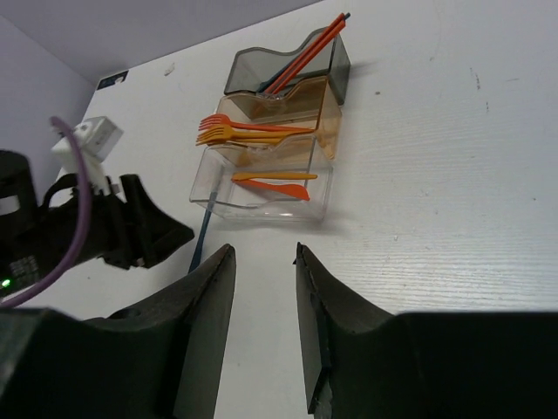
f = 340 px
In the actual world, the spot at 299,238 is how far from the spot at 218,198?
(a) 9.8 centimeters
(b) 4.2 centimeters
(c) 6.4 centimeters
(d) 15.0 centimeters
d
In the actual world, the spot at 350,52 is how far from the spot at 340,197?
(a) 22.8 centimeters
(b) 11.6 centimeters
a
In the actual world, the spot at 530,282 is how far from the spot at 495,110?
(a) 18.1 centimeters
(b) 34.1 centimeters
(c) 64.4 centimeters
a
